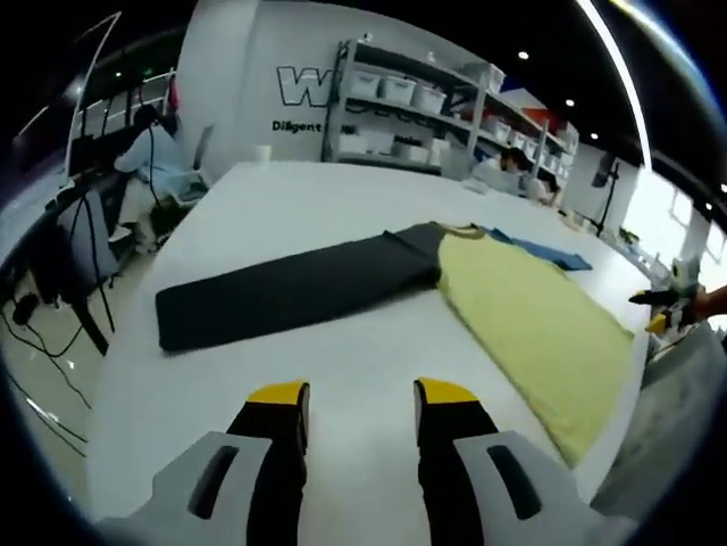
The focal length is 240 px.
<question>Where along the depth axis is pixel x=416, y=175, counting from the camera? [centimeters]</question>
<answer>About 104.8 centimeters.</answer>
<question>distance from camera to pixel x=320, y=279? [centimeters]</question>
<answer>That's 25.4 centimeters.</answer>
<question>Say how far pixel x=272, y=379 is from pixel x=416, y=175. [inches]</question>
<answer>approx 42.6 inches</answer>
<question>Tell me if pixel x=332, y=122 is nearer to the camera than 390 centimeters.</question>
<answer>Yes.</answer>
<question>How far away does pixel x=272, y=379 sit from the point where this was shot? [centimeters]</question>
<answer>Pixel x=272, y=379 sits about 14.9 centimeters away.</answer>
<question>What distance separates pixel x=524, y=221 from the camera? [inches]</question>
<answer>Maybe 30.0 inches.</answer>
